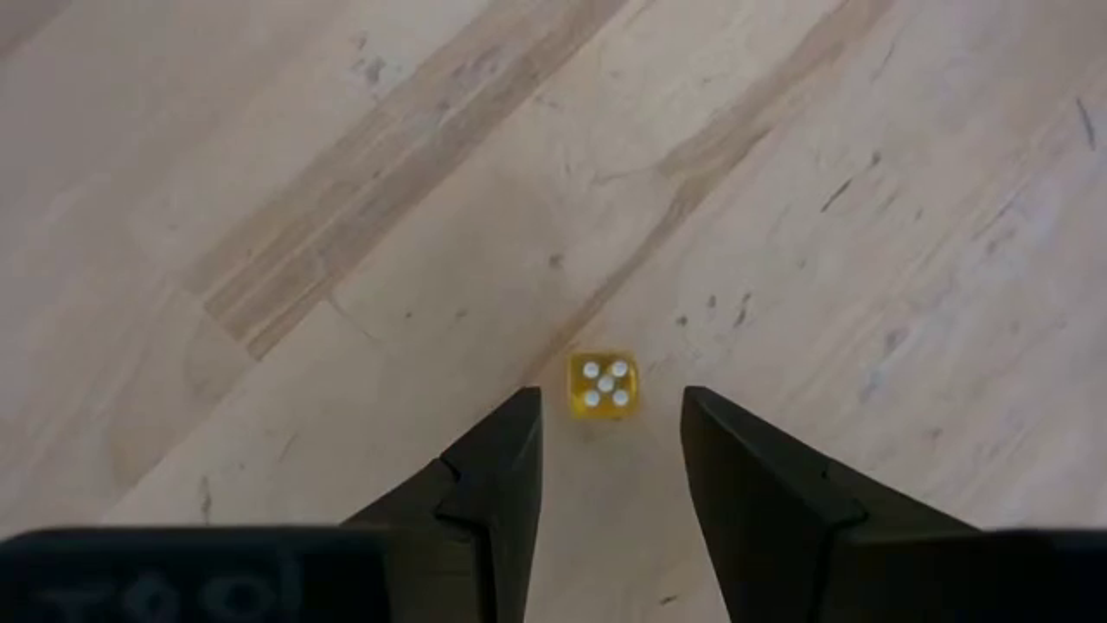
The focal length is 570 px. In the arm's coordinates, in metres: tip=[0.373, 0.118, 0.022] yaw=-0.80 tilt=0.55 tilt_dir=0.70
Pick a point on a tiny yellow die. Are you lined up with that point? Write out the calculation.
Tiny yellow die: pixel (602, 385)
Going straight down, the gripper lands at: (600, 413)
Error right in the image ≈ 0.001 m
Error up in the image ≈ 0.006 m
Image right, in the arm's axes = (cos(yaw), sin(yaw)) = (cos(-0.80), sin(-0.80)) = (0.697, -0.717)
Image up, in the arm's axes = (-sin(yaw), cos(yaw)) = (0.717, 0.697)
Move = error right × image right + error up × image up = 0.001 × (0.697, -0.717) + 0.006 × (0.717, 0.697) = (0.005, 0.003) m
Target = tip + move = (0.373, 0.118) + (0.005, 0.003) = (0.378, 0.121) m
Distance to move = √(0.005² + 0.003²) = 0.006 m
Lined up (within 0.02 m)? 0.006 < 0.02, so yes
